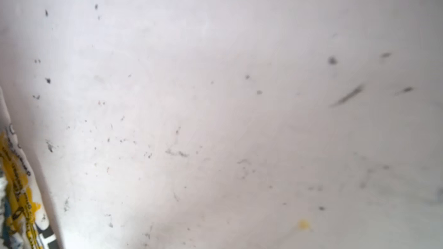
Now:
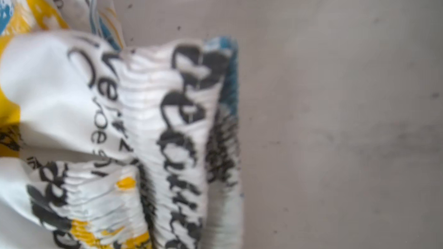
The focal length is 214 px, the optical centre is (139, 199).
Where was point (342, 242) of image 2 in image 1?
[395, 34]
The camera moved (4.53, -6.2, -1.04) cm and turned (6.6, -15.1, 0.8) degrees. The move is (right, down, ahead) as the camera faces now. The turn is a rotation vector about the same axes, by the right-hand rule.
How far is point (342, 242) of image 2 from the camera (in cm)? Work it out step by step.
Match in image 1: (395, 34)
Lens distortion: small, but non-square pixels can throw off triangulation
Depth by eye ≈ 6.7 cm
